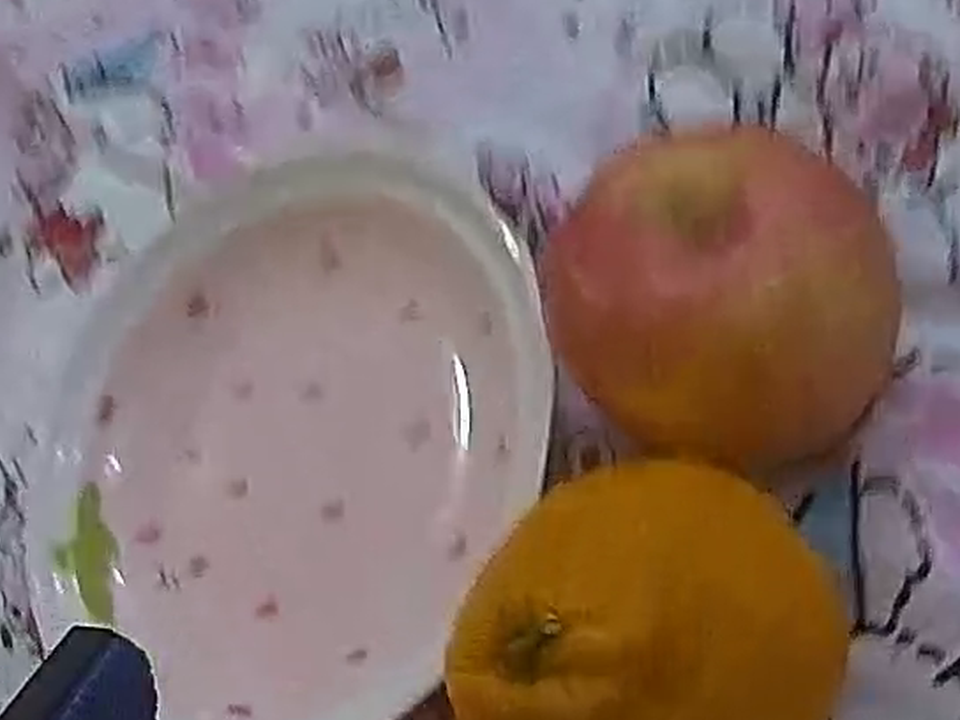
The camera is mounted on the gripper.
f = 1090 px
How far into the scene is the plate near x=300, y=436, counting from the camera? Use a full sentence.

The depth at the plate near x=300, y=436 is 0.334 m.

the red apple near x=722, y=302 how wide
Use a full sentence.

The span of the red apple near x=722, y=302 from edge to edge is 0.082 m.

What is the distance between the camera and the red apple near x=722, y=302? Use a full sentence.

The red apple near x=722, y=302 has a depth from the camera of 0.224 m.

